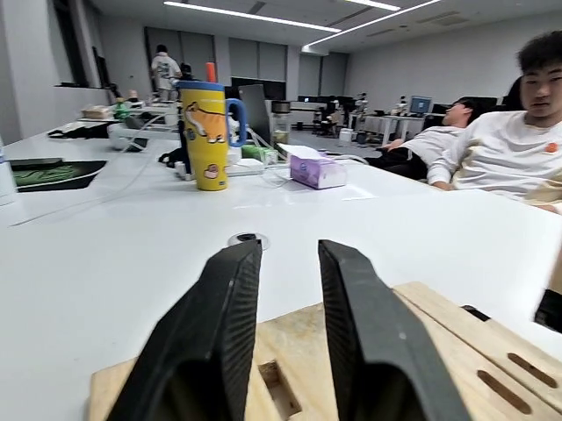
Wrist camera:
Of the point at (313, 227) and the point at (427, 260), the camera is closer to the point at (427, 260).
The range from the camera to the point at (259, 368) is 171 mm.
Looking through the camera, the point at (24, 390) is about 169 mm away.
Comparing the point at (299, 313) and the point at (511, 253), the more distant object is the point at (511, 253).
